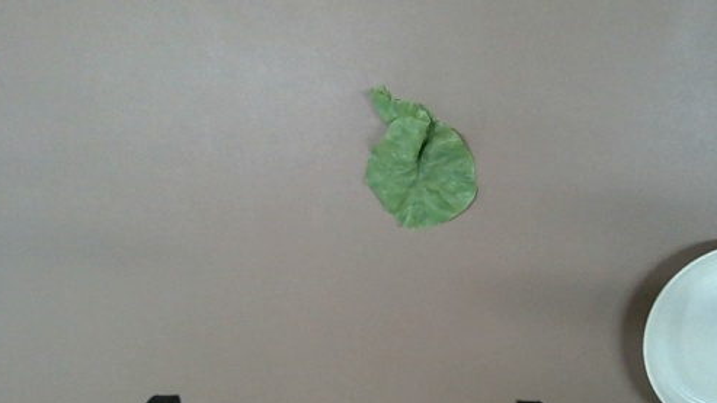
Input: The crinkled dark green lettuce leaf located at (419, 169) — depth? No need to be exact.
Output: The camera is 56 centimeters from the crinkled dark green lettuce leaf located at (419, 169).
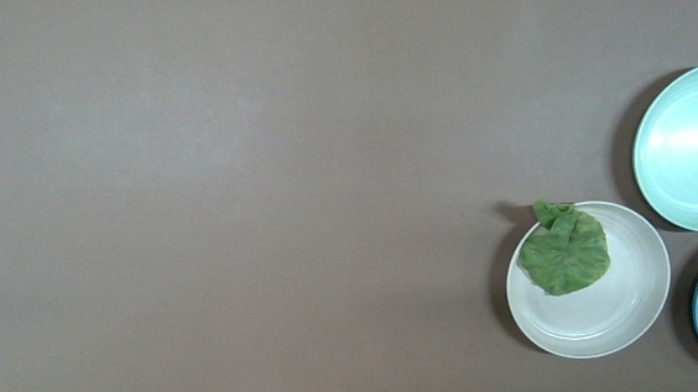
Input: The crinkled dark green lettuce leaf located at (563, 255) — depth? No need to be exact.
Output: The camera is 59 centimeters from the crinkled dark green lettuce leaf located at (563, 255).
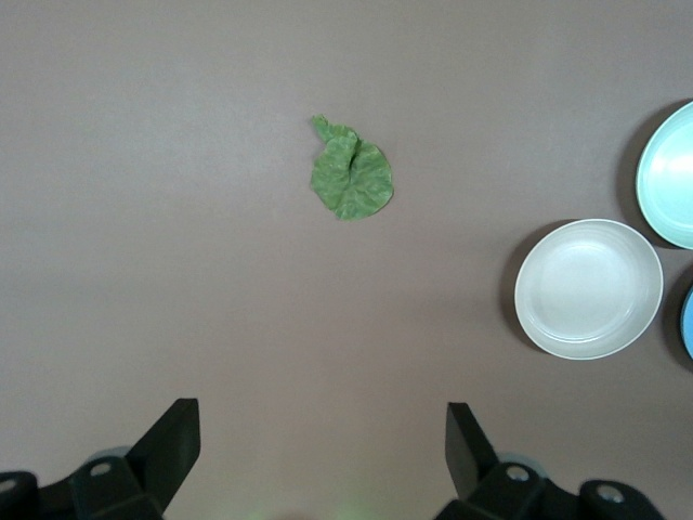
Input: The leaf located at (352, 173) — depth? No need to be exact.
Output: The camera is 57 centimeters from the leaf located at (352, 173).
